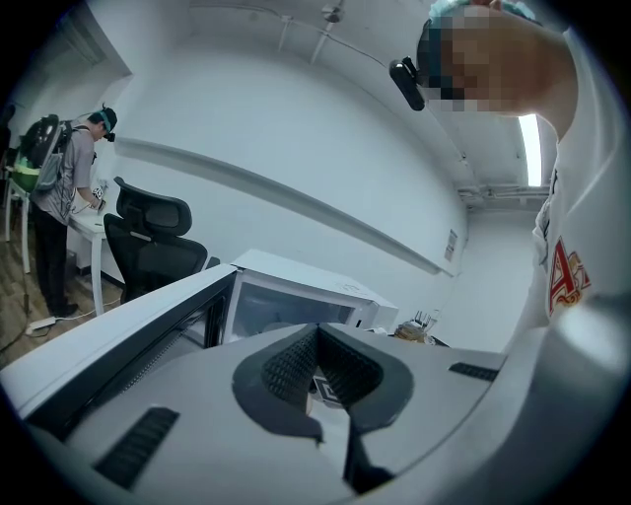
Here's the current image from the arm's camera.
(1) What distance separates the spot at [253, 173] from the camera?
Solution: 1065mm
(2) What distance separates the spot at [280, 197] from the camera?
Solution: 1302mm
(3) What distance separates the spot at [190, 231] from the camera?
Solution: 1078mm
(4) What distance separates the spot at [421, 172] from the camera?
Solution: 1669mm
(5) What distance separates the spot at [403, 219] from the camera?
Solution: 1645mm
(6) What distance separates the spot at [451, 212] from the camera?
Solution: 2059mm
